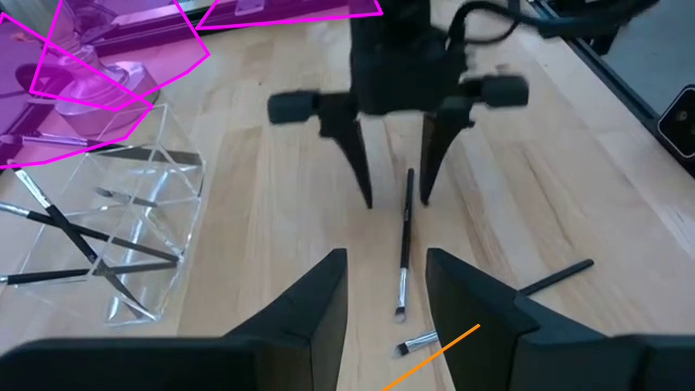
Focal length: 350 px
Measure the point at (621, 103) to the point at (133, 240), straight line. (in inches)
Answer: 19.5
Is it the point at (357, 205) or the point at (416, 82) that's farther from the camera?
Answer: point at (357, 205)
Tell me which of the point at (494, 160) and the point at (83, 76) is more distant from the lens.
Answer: point at (83, 76)
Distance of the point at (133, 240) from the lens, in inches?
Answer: 13.1
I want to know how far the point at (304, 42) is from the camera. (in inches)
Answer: 20.9
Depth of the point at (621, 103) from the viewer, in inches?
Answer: 13.6
